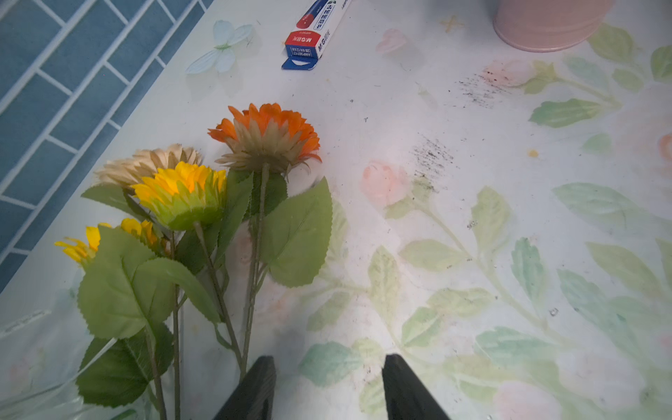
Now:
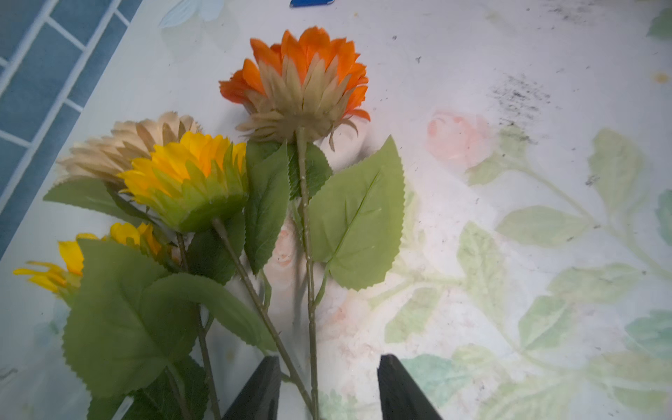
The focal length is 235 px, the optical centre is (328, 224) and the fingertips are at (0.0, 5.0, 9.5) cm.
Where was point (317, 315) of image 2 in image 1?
[259, 303]
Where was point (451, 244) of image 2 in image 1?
[365, 261]
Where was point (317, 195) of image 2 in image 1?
[271, 214]
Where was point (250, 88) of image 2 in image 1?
[228, 135]
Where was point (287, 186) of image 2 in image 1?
[247, 205]
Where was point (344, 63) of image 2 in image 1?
[294, 124]
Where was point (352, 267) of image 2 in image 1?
[288, 270]
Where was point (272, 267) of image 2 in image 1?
[236, 264]
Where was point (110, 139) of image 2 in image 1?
[131, 160]
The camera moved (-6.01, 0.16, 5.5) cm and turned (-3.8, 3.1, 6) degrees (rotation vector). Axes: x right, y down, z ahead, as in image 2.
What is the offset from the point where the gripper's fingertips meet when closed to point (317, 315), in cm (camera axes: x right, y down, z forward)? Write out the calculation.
In image 1: (259, 303)
Lens distortion: small
Corrected for the turn = (259, 303) rotated by (3.8, -3.1, -6) degrees = (254, 295)
Parallax in x = 254 - 317 = -63 px
Pixels from centre = 254 - 328 = -74 px
Depth = (focal length * move right - pixels from centre * move ahead) / parallax = (235 * (-6.01) - (-74) * 5.5) / (-63) = (-1412.35 - (-407)) / (-63) = -1005.35 / (-63) = 16.0 cm
Right of the camera ≈ -0.8 cm
Down from the camera ≈ 5.7 cm
Offset = (right, down, depth) - fingertips = (-0.8, 5.7, 16.0) - (0.0, 5.0, 9.5) = (-0.8, 0.7, 6.5) cm
If I closed now, would that point be between the fingertips? no
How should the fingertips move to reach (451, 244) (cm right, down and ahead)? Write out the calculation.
In image 1: (365, 261)
Lens distortion: small
Corrected for the turn = (365, 261) rotated by (3.8, -3.1, -6) degrees = (355, 242)
Parallax in x = 355 - 451 = -96 px
Pixels from centre = 355 - 328 = 27 px
Depth = (focal length * move right - pixels from centre * move ahead) / parallax = (235 * (-6.01) - 27 * 5.5) / (-96) = (-1412.35 - 148.5) / (-96) = -1560.85 / (-96) = 16.3 cm
Right of the camera = (x - centre x) * depth / focal length = (451 - 328) * 16.3 / 235 = 8.5 cm
Down from the camera = (y - centre y) * depth / focal length = (244 - 224) * 16.3 / 235 = 1.4 cm
Offset = (right, down, depth) - fingertips = (8.5, 1.4, 16.3) - (0.0, 5.0, 9.5) = (8.5, -3.6, 6.8) cm
If I closed now, would that point be between the fingertips? no
